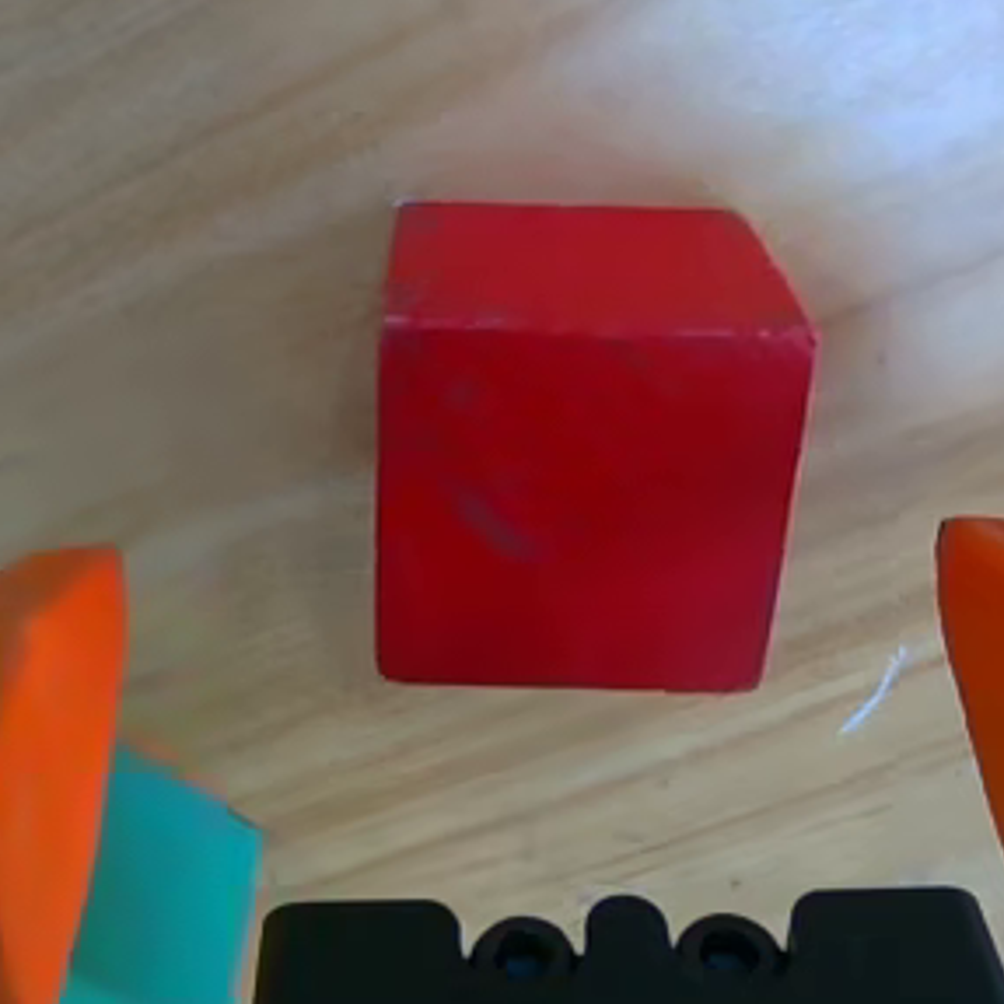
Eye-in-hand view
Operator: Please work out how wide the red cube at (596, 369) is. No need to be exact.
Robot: 0.04 metres
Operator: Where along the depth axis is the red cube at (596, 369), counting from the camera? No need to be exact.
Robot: 0.13 metres
